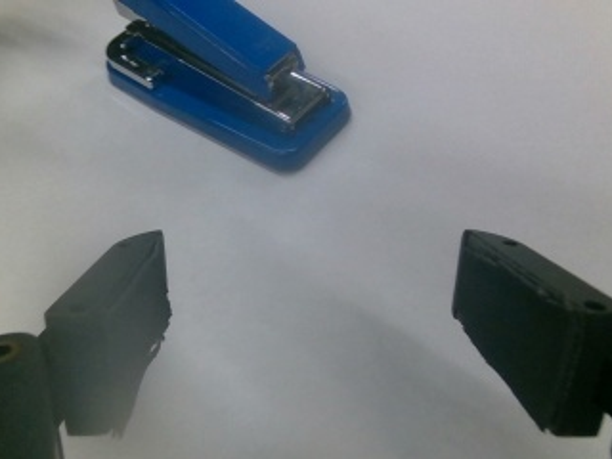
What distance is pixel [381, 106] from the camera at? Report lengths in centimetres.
The depth is 19.6 centimetres.
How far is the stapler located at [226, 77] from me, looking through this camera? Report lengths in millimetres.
Depth: 178 millimetres.
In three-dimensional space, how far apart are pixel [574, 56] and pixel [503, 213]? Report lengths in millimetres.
Just about 103 millimetres.
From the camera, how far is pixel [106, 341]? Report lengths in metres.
Its depth is about 0.062 metres.
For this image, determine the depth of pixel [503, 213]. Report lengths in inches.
Roughly 6.3 inches.
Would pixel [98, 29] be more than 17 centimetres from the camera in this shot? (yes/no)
yes
